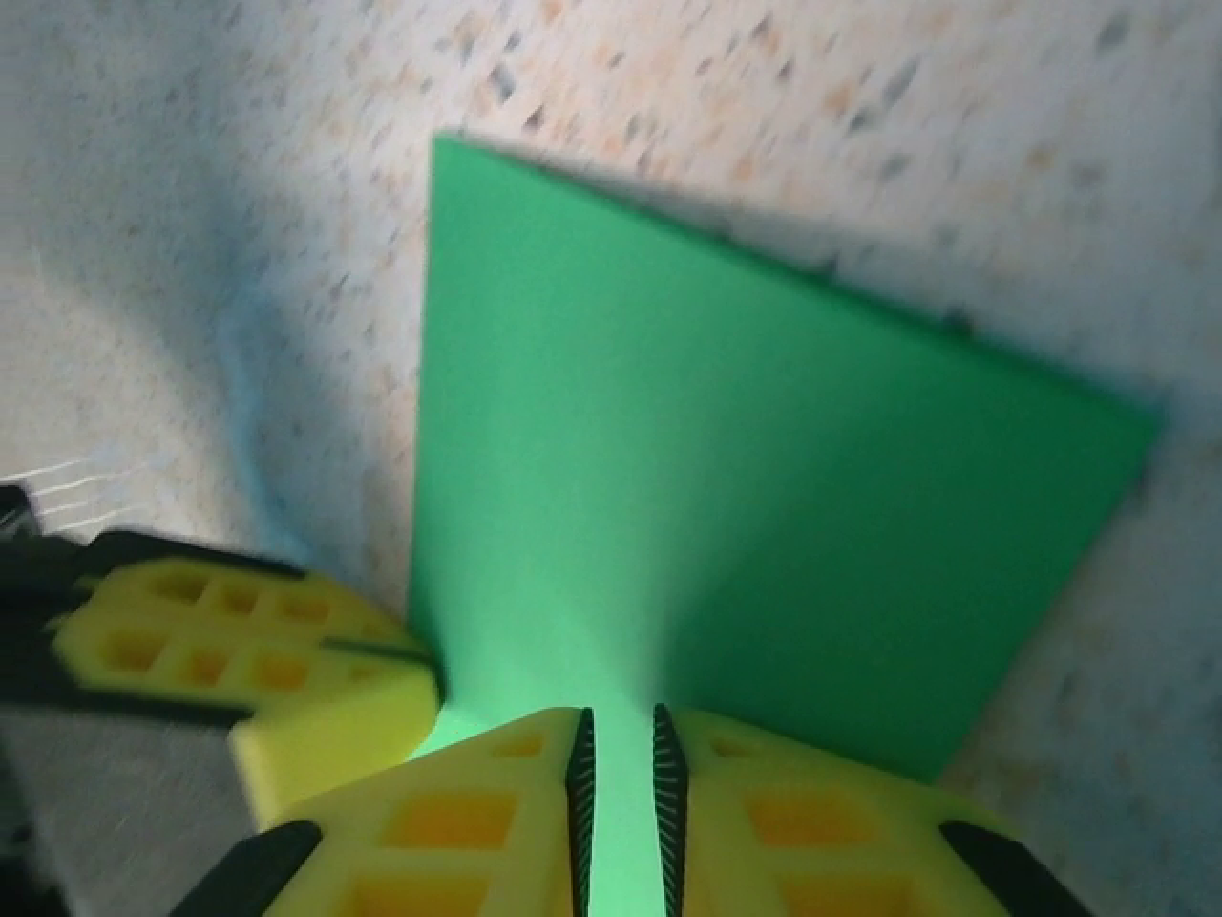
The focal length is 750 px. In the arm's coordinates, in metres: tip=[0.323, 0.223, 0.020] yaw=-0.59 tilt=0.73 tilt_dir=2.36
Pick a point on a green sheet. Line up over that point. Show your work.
Green sheet: pixel (718, 486)
Where the gripper would land: (683, 698)
Error right in the image ≈ 0.004 m
Error up in the image ≈ 0.032 m
Image right, in the arm's axes = (cos(yaw), sin(yaw)) = (cos(-0.59), sin(-0.59)) = (0.831, -0.556)
Image up, in the arm's axes = (-sin(yaw), cos(yaw)) = (0.556, 0.831)
Move = error right × image right + error up × image up = 0.004 × (0.831, -0.556) + 0.032 × (0.556, 0.831) = (0.021, 0.024) m
Goal = tip + move = (0.323, 0.223) + (0.021, 0.024) = (0.344, 0.247) m
Distance to move = √(0.021² + 0.024²) = 0.032 m
Lined up before moving (within 0.02 m)? 0.032 ≥ 0.02, so no
